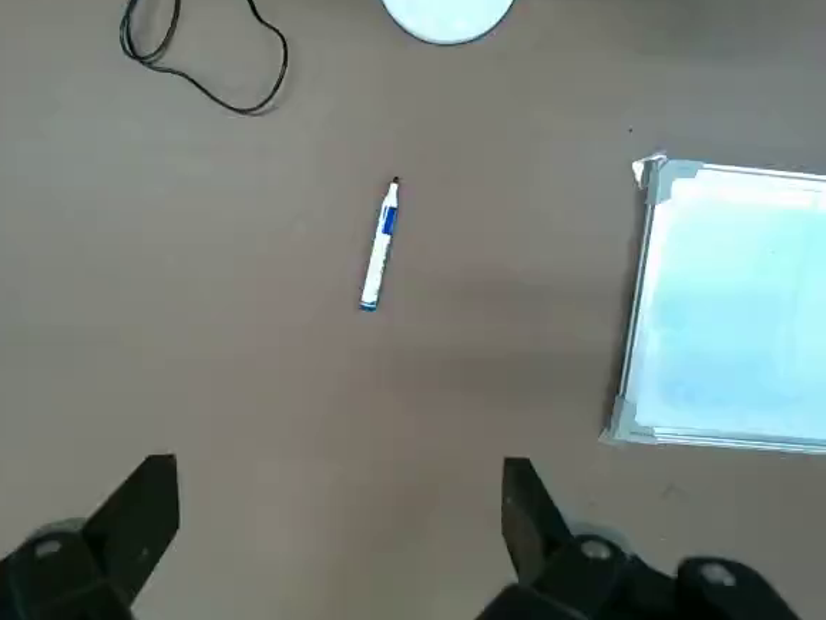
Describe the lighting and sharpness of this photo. The lighting is dim but adequate, with pale surfaces looking washed out and the image slightly soft.
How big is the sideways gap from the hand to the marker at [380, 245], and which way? right: 1.0 cm
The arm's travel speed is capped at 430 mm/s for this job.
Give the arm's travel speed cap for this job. 430 mm/s
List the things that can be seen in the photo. A white and blue pen-like marker, a black cord, part of a pale round object, a framed whiteboard-like panel and dark gripper jaws on a brownish-grey surface.
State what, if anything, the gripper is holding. The gripper isn't holding anything; its jaws are open and empty.
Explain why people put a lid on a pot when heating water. A lid traps heat and steam, so the water boils sooner and uses less energy.
